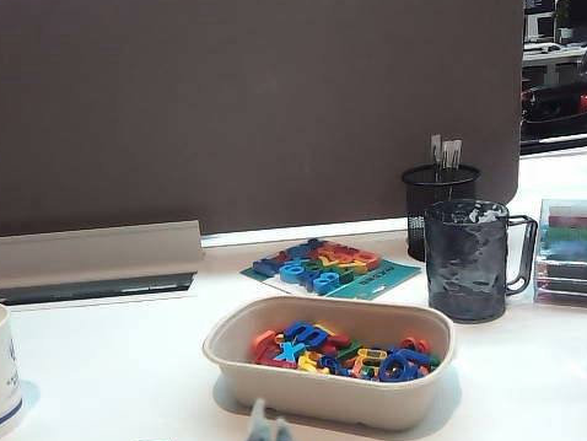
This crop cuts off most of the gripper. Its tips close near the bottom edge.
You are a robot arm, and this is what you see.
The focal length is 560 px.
the tray at [231, 345] left or right of hand: Left
